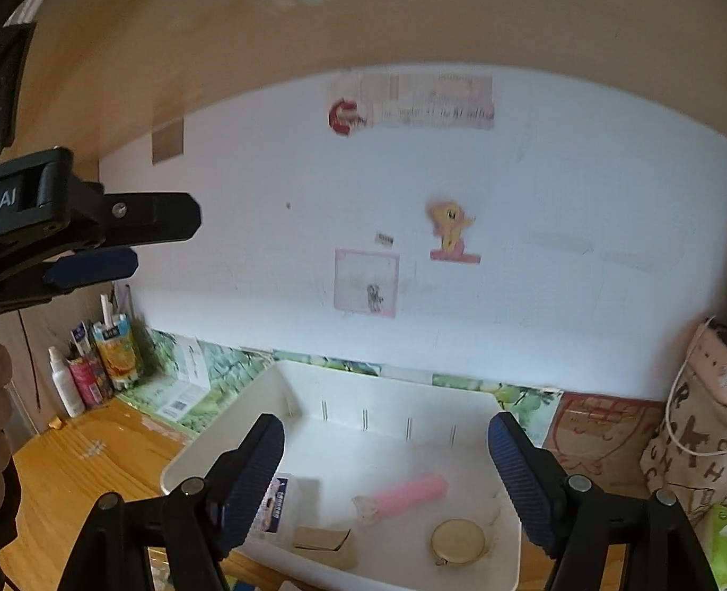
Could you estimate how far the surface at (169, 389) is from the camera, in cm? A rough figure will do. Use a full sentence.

From where the picture was taken, the surface at (169, 389) is about 51 centimetres away.

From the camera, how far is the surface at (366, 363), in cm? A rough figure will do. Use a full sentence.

The surface at (366, 363) lies at roughly 39 centimetres from the camera.

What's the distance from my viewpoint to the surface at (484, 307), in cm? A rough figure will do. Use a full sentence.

The range from the camera to the surface at (484, 307) is 32 centimetres.

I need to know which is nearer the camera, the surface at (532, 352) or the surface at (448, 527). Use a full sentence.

Of the surface at (532, 352) and the surface at (448, 527), the camera is closer to the surface at (448, 527).

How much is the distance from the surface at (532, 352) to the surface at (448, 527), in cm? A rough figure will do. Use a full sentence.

The 3D distance between the surface at (532, 352) and the surface at (448, 527) comes to 20 centimetres.

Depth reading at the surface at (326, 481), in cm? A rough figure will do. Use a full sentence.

From the lens, the surface at (326, 481) is about 33 centimetres away.

